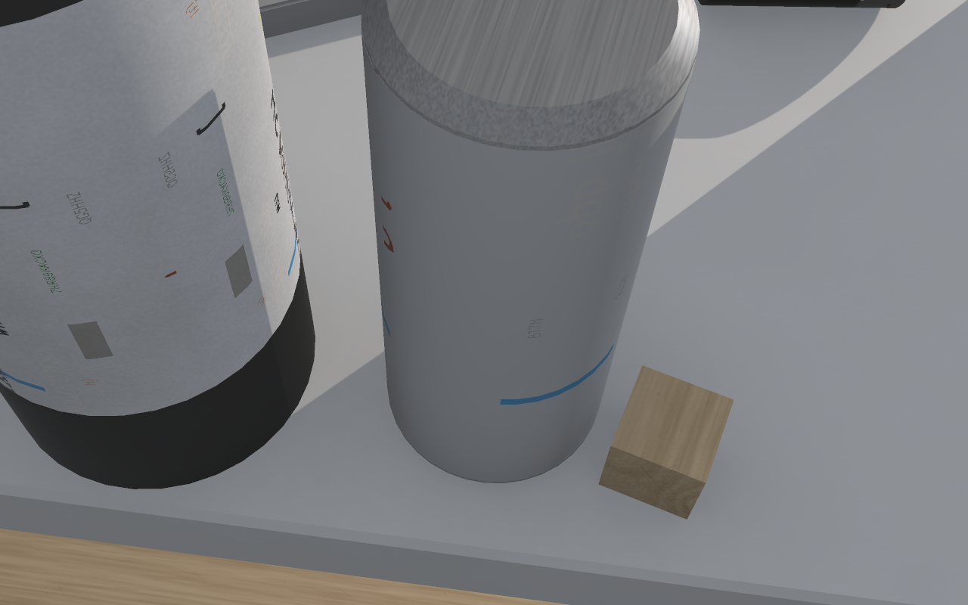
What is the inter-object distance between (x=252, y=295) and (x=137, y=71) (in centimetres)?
7.4

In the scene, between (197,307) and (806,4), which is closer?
(197,307)

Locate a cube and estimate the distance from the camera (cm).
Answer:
[665, 442], 26.2 cm

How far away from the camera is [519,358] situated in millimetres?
223

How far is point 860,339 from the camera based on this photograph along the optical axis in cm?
30.5

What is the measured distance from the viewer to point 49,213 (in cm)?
18.2

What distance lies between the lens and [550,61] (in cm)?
17.1

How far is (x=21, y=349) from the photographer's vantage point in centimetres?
21.9

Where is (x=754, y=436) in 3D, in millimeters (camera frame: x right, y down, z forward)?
(67, 33, 289)

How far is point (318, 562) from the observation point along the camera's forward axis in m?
0.290

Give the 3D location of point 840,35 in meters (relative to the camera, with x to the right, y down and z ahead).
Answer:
(0.111, -0.083, 0.362)

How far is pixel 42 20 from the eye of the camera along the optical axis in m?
0.151

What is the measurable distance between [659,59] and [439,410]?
0.104m

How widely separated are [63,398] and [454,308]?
8.6cm

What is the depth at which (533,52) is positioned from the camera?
172mm

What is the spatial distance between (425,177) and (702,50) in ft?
0.650

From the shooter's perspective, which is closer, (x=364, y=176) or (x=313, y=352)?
(x=313, y=352)

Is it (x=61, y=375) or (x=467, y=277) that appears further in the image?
(x=61, y=375)
